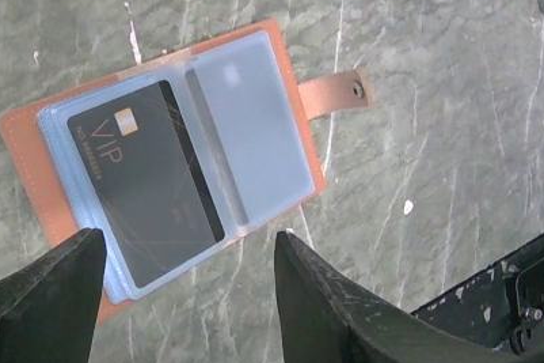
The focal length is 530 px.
The distance from the little strap seen at (x=337, y=93) to the card holder seen at (x=25, y=137) is 17 centimetres.
Side to side, the width of the little strap is about 2 centimetres.
For the little strap versus the shiny black card, the deeper object is the little strap.
